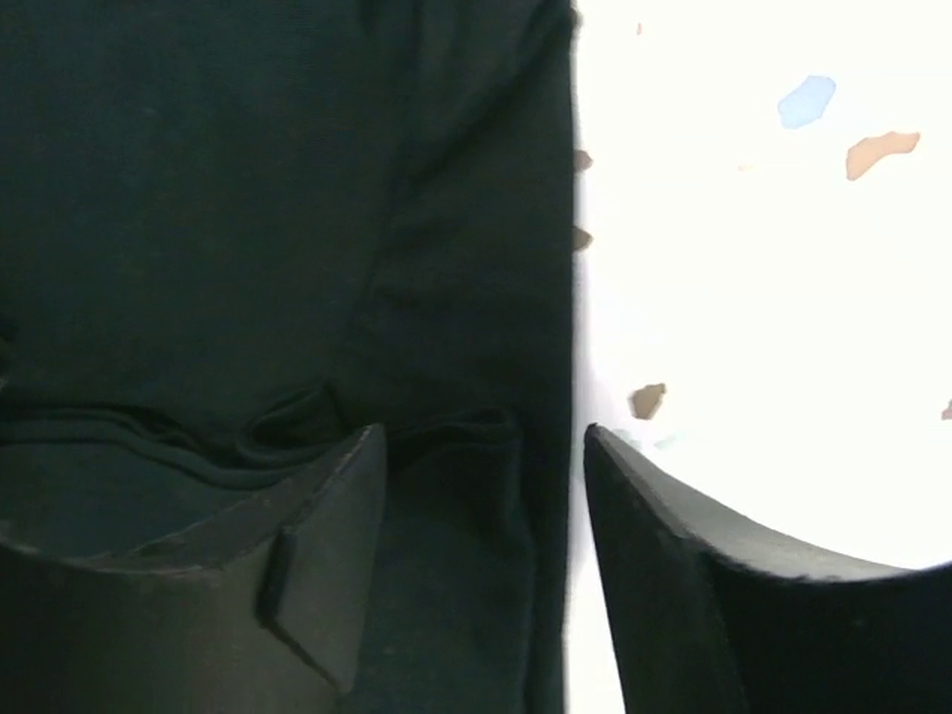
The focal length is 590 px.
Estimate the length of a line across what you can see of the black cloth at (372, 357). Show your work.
Real span ≈ 17.1 cm
Opposite edges: (9, 357), (570, 357)
Span in the image = 570 - 9 = 561 px
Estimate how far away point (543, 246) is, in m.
0.156
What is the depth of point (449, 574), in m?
0.175
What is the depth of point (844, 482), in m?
0.166
